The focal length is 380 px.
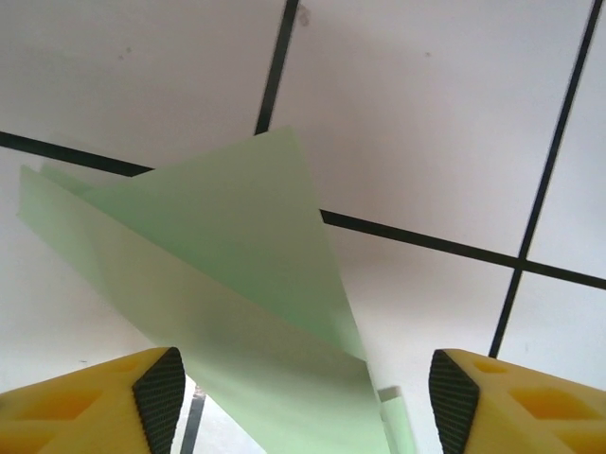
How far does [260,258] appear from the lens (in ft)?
0.38

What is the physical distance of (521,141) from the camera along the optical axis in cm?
12.7

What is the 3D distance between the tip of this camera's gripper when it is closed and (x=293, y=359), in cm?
2.8

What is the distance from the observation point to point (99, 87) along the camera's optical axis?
0.10m

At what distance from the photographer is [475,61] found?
121 mm

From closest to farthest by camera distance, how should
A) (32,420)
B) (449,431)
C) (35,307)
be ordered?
(32,420)
(449,431)
(35,307)

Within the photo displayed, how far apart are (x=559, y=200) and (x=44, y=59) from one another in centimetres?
16.8

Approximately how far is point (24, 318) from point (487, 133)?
6.06 inches

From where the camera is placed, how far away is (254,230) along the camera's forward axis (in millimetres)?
114

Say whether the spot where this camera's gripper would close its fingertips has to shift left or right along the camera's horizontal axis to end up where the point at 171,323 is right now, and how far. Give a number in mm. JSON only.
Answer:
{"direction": "left", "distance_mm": 41}

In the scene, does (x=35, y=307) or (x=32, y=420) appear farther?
(x=35, y=307)

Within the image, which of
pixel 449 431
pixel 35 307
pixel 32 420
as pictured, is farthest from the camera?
pixel 35 307

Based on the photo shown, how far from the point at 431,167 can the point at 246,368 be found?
88 millimetres

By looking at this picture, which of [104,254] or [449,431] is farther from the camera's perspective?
[104,254]

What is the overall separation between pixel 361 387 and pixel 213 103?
4.04 inches

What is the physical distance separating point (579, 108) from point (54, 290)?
0.590 ft

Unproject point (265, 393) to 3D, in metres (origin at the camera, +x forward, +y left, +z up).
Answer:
(0.120, 0.011, -0.053)

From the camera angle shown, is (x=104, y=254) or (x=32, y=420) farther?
(x=104, y=254)

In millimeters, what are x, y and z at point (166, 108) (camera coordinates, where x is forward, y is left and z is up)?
(106, 38, 34)

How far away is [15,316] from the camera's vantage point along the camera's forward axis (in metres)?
0.11

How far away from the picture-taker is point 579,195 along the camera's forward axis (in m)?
0.13

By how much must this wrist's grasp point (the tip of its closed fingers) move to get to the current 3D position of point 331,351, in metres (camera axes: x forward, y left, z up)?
(0.030, -0.009, -0.006)

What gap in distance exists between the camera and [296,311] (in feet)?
0.39

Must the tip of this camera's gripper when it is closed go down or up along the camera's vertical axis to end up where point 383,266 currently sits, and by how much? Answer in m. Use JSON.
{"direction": "up", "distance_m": 0.022}

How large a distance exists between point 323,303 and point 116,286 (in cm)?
6.3

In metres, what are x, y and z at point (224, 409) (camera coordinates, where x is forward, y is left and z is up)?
(0.120, 0.025, -0.058)

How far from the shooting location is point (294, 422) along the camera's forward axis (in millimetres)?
123
